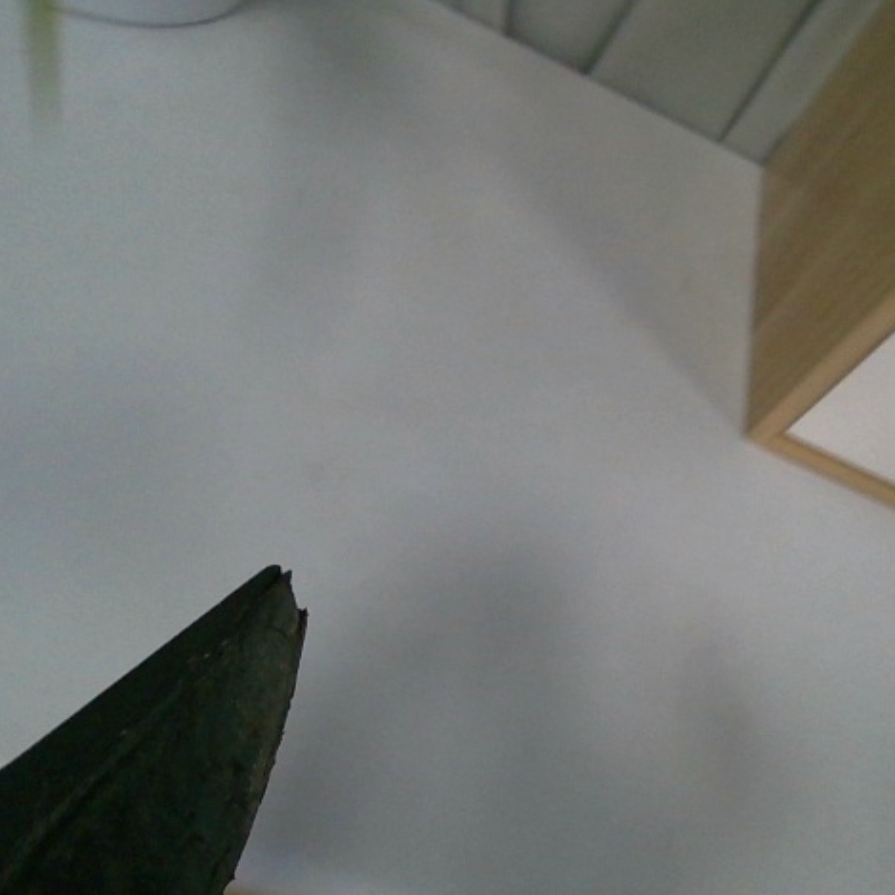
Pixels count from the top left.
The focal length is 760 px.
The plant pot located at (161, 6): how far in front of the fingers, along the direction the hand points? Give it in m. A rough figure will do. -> About 0.36 m.
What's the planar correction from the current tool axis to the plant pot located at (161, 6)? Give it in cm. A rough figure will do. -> Left by 20 cm; up by 7 cm.
